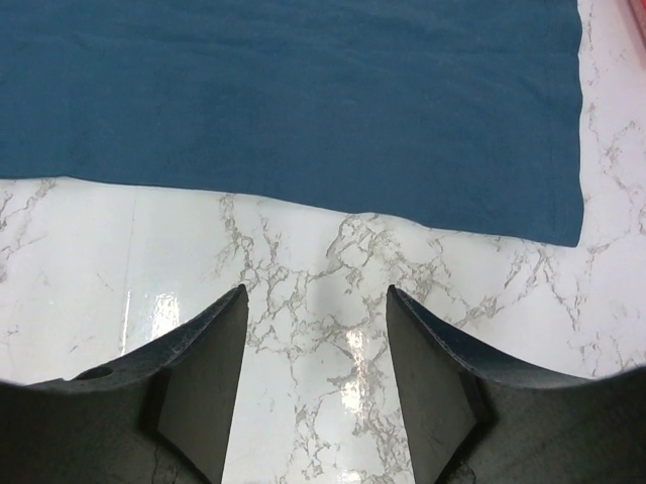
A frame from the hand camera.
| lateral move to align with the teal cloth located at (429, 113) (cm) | 7.8 right |
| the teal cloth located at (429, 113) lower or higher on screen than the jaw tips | higher |
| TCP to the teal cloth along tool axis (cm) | 16.4 |
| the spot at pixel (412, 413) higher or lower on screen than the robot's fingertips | lower |
